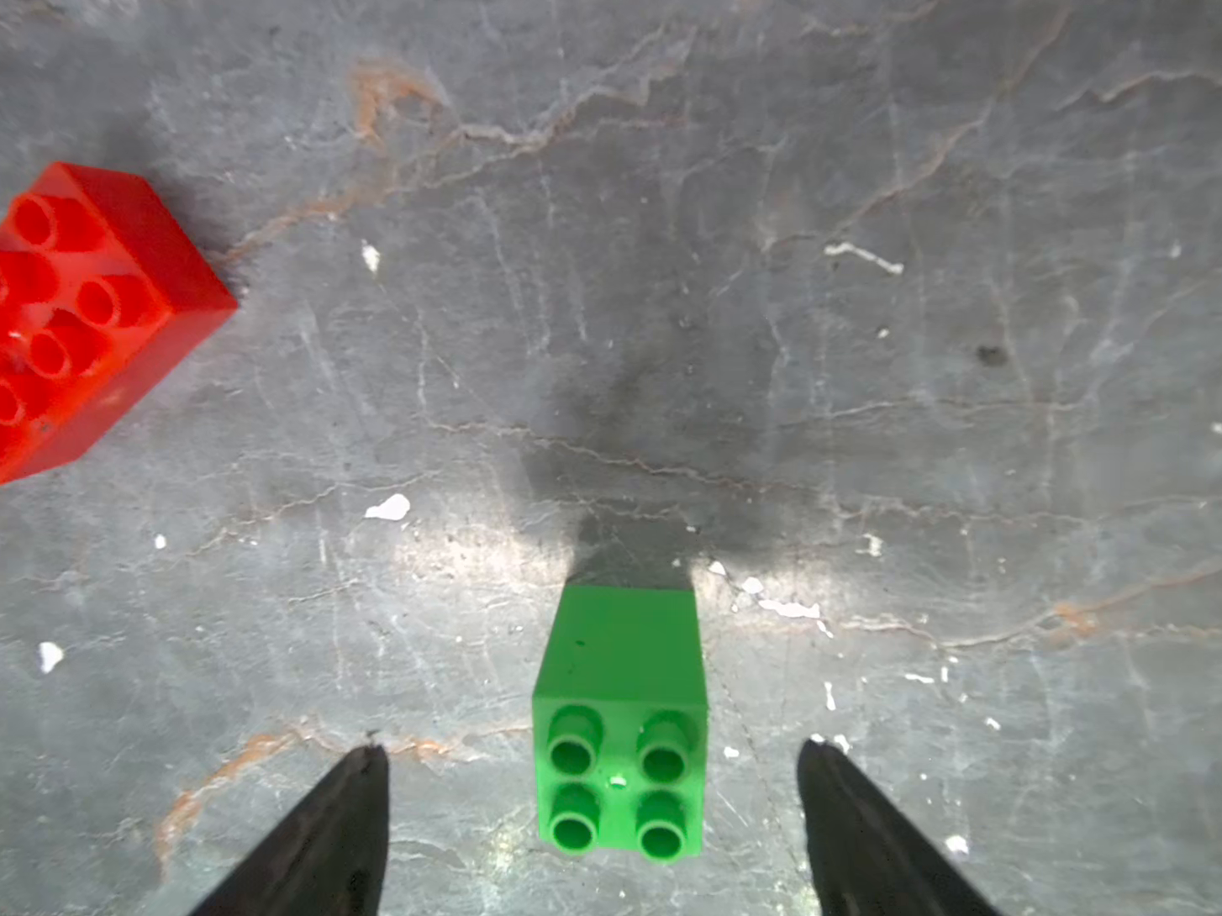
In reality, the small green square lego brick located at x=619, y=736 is 31 millimeters wide.
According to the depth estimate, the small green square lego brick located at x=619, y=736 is 102 millimeters from the camera.
